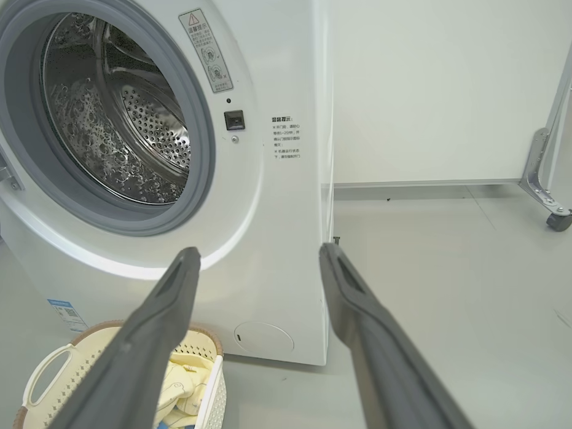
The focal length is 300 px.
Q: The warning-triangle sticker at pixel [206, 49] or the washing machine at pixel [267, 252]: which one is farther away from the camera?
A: the washing machine
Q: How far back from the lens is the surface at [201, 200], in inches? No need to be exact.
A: 16 inches
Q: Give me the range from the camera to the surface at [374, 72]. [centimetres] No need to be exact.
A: 81 centimetres
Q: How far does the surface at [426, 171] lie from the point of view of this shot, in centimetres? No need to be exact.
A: 95 centimetres
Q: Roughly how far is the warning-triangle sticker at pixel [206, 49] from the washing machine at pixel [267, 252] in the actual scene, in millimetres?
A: 243 millimetres
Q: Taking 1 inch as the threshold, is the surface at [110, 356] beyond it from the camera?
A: yes
